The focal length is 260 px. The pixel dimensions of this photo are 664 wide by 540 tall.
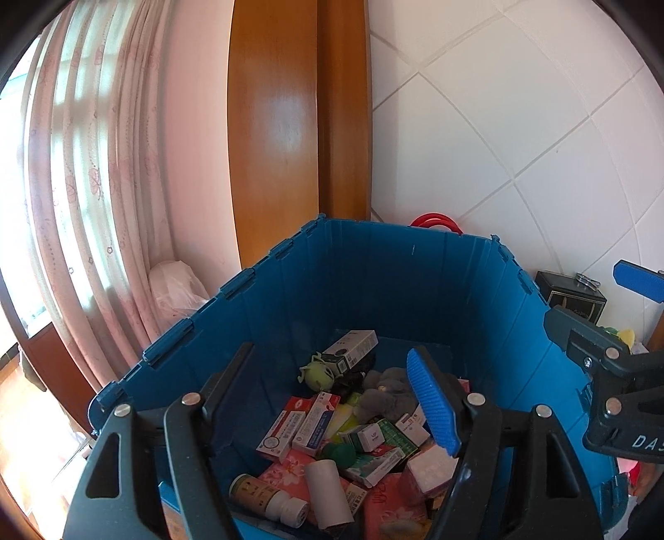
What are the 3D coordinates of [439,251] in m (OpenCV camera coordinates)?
(0.235, -0.063, 0.519)

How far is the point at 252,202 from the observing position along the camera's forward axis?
0.710m

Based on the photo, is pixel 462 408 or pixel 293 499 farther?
pixel 293 499

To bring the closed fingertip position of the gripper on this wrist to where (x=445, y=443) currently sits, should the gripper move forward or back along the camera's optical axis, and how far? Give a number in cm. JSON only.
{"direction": "back", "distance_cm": 6.3}

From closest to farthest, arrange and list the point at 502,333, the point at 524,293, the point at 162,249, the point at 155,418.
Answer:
the point at 155,418 < the point at 524,293 < the point at 502,333 < the point at 162,249

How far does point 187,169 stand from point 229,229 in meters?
0.372

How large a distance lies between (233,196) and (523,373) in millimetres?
821

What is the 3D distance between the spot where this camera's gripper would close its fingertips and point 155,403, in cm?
16.9

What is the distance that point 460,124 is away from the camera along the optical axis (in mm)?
543

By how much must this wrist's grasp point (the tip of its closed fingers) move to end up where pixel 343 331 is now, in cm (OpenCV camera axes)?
(3.2, 9.8, 52.9)

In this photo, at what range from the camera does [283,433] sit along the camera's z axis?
33.9cm

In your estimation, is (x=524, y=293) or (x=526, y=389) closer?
(x=526, y=389)

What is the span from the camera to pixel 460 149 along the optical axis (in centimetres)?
57.8

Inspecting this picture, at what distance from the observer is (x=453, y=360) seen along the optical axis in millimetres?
544

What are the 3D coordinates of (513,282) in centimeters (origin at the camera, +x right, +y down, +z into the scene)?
(28.5, 0.2, 32.5)

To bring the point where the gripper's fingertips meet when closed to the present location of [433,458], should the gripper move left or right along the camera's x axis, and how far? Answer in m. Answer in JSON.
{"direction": "right", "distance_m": 0.109}

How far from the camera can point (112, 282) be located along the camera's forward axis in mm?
789

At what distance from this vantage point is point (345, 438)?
353 millimetres

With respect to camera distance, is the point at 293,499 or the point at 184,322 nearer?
the point at 184,322

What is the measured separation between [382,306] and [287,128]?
0.518 meters

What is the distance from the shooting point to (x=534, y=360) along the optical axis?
21.9 cm

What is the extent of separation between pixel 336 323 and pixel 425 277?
257mm

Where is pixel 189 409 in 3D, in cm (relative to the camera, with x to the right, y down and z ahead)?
(-4.6, 4.1, 6.5)

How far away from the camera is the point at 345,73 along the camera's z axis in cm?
49.5

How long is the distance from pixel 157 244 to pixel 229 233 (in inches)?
16.56

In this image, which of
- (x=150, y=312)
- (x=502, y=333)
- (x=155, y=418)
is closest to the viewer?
(x=155, y=418)

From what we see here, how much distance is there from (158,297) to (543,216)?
145.6 centimetres
